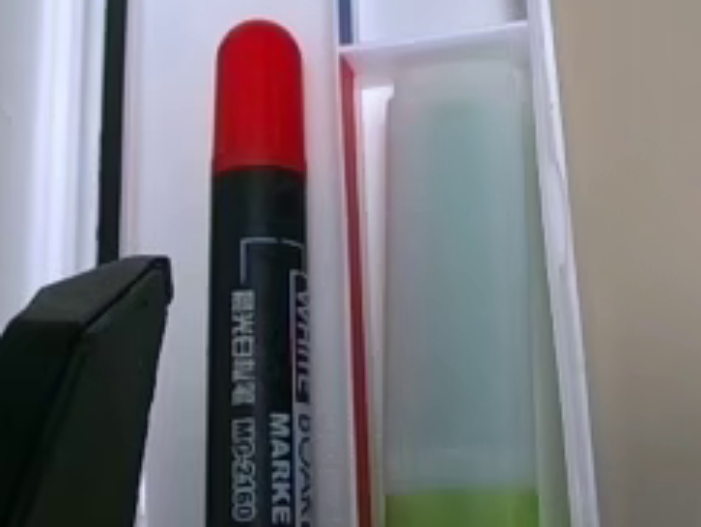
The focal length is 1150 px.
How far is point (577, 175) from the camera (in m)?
0.21
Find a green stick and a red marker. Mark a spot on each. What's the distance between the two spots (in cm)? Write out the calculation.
Green stick: pixel (462, 441), depth: about 18.8 cm
Red marker: pixel (265, 470), depth: about 19.0 cm
Difference across the image: about 3.3 cm
Depth difference = 19.0 - 18.8 = 0.2 cm
Straight-line distance = sqrt(difference across the image^2 + depth difference^2) = sqrt(3.3^2 + 0.2^2) = 3.3 cm
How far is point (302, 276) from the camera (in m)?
0.20
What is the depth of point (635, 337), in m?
0.20
